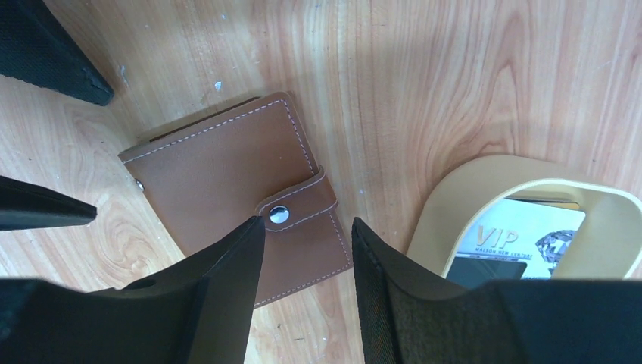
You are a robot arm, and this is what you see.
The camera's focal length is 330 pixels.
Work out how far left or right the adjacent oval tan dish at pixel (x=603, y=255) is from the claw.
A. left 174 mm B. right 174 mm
B.
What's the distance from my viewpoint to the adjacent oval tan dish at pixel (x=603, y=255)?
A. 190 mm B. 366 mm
A.
